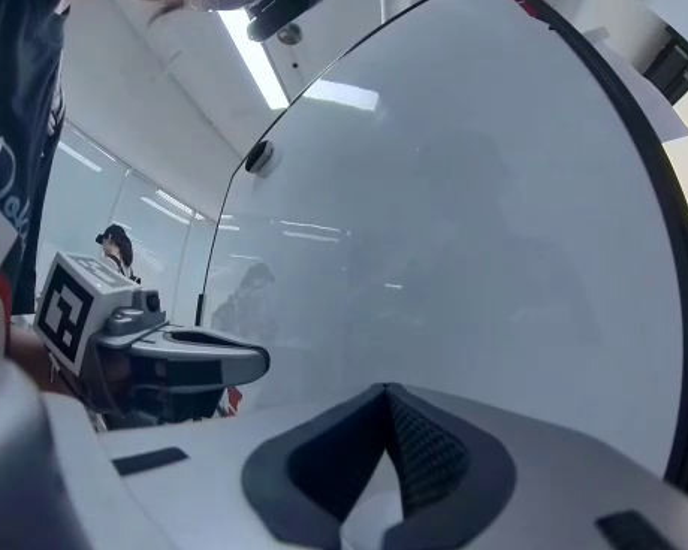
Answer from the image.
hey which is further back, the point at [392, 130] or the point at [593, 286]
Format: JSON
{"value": "point at [392, 130]"}

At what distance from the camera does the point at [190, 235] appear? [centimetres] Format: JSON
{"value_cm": 297}

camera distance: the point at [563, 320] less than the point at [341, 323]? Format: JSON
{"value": true}

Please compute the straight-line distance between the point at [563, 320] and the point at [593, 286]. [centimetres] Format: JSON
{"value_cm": 3}

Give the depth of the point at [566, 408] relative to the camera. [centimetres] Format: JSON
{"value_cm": 8}

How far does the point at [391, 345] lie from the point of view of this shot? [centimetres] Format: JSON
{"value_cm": 19}

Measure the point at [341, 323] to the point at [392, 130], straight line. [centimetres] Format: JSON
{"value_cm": 23}

